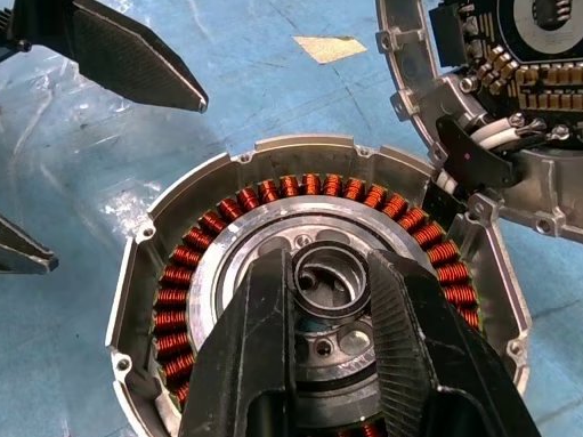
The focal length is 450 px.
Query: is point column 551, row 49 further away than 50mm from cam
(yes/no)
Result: yes
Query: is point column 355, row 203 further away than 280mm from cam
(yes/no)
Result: no
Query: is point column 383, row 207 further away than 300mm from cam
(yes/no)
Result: no
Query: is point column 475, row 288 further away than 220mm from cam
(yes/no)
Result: no
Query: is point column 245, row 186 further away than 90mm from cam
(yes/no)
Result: yes
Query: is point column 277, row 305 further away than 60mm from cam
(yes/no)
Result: yes
